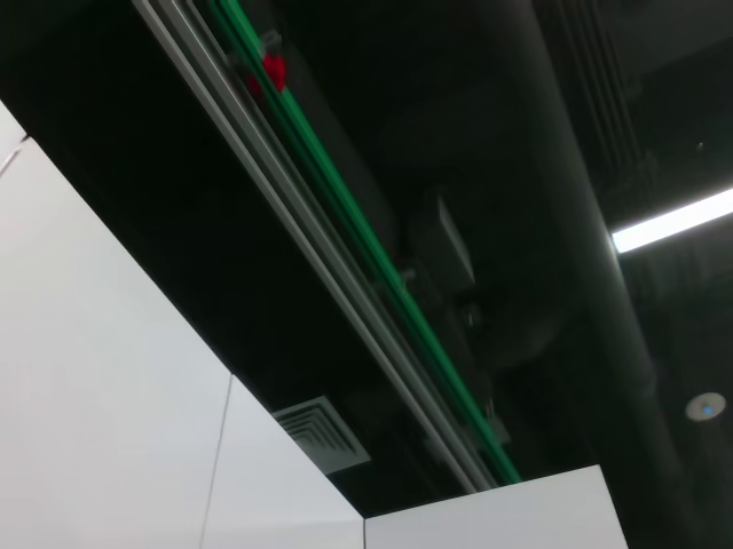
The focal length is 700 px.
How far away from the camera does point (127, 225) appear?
2320 mm

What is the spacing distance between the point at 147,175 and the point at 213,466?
1563 millimetres

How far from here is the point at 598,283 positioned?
2785mm

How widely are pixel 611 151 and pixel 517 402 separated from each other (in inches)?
49.39

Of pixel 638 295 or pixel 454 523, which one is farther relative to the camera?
pixel 638 295

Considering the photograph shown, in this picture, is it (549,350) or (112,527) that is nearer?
(112,527)

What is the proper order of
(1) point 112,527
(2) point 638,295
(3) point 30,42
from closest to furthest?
1. (1) point 112,527
2. (3) point 30,42
3. (2) point 638,295

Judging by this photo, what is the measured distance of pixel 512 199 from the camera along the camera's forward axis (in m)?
2.545

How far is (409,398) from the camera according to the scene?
8.986 feet

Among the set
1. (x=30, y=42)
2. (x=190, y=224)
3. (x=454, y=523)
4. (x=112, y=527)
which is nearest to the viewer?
(x=112, y=527)

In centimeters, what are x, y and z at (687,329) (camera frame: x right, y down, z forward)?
(142.8, 22.5, 306.0)

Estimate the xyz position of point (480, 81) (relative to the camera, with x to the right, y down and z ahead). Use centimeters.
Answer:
(39.2, -63.8, 226.5)

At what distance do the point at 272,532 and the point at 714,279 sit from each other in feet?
8.407

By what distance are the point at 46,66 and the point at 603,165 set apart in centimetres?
183.9

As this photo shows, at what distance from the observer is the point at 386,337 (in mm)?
2562

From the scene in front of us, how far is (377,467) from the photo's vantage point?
3262mm

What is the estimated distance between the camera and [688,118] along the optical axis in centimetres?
243.7

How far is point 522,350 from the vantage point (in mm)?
2996

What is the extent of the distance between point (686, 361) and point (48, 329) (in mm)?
3117

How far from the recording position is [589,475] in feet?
3.507

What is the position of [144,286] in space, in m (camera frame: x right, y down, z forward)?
(-0.251, 0.009, 0.820)

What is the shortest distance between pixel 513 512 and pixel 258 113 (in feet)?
4.484

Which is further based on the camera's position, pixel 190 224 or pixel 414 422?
pixel 414 422
